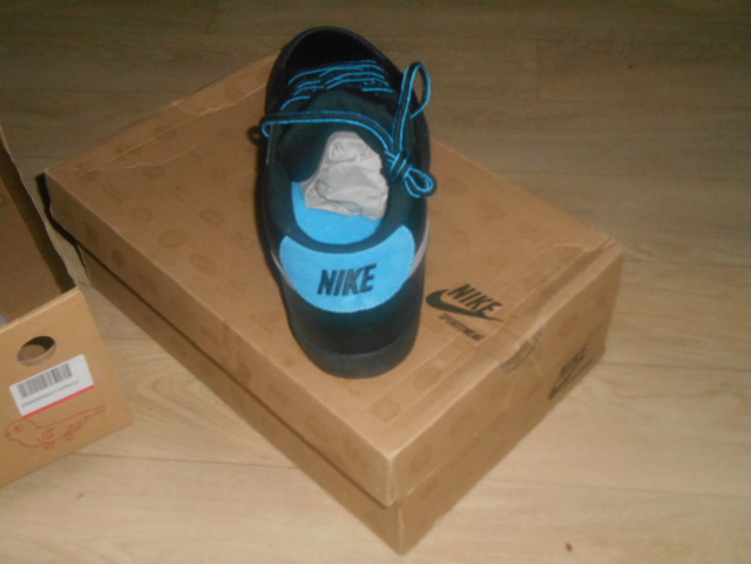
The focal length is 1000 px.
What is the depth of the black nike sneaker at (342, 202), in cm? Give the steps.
Opposite edges: (331, 26), (347, 378)
True size parallel to the image plane ≈ 22.6 cm
Size in the image = √((347 - 331)² + (378 - 26)²) = 352 px
Depth = focal length · true size / size in the image = 1000 · 22.6 / 352 = 64.2 cm
